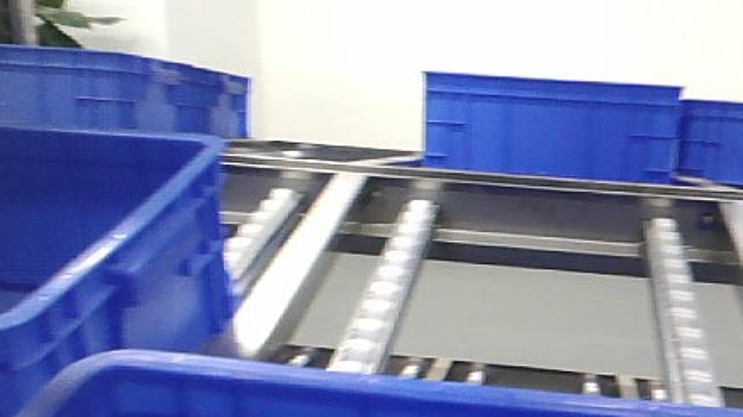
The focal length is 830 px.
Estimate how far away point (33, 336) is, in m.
0.443
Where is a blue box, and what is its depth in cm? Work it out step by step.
Position in the image: (489, 122)
Endpoints: (427, 120), (677, 136)
Size in the image = sqrt((677 - 427)^2 + (136 - 120)^2) = 251 px
True size ≈ 37.5 cm
Distance from the camera = focal length * true size / size in the image = 830 * 37.5 / 251 = 124.0 cm
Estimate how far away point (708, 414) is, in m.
0.377
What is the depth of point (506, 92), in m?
1.243
